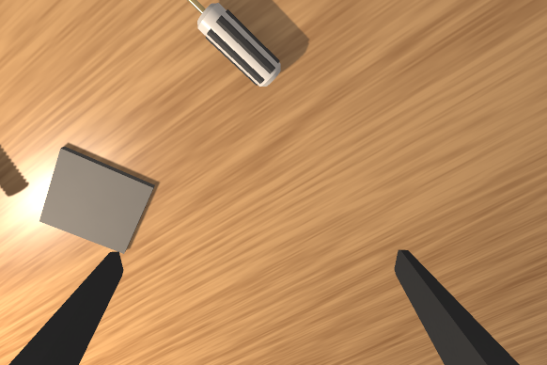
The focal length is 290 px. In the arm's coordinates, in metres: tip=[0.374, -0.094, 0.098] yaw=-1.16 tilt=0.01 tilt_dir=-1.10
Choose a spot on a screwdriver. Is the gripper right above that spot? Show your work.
Screwdriver: pixel (230, 37)
Where the gripper would land: (252, 132)
Gap right in the image ≈ -0.013 m
Gap up in the image ≈ 0.073 m
Image right, in the arm's axes = (cos(yaw), sin(yaw)) = (cos(-1.16), sin(-1.16)) = (0.399, -0.917)
Image up, in the arm's axes = (-sin(yaw), cos(yaw)) = (0.917, 0.399)
Move = gap right × image right + gap up × image up = -0.013 × (0.399, -0.917) + 0.073 × (0.917, 0.399) = (0.062, 0.041) m
New position = tip + move = (0.374, -0.094) + (0.062, 0.041) = (0.436, -0.053) m
Distance to move = √(0.062² + 0.041²) = 0.074 m
Lined up (within 0.02 m)? 0.074 ≥ 0.02, so no
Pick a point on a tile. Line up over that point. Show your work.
Tile: pixel (94, 200)
Where the gripper would land: (252, 132)
Gap right in the image ≈ -0.141 m
Gap up in the image ≈ -0.058 m
Image right, in the arm's axes = (cos(yaw), sin(yaw)) = (cos(-1.16), sin(-1.16)) = (0.399, -0.917)
Image up, in the arm's axes = (-sin(yaw), cos(yaw)) = (0.917, 0.399)
Move = gap right × image right + gap up × image up = -0.141 × (0.399, -0.917) + (-0.058) × (0.917, 0.399) = (-0.109, 0.106) m
New position = tip + move = (0.374, -0.094) + (-0.109, 0.106) = (0.265, 0.012) m
Distance to move = √((-0.109)² + 0.106²) = 0.152 m
Lined up before the move (within 0.02 m)? 0.152 ≥ 0.02, so no
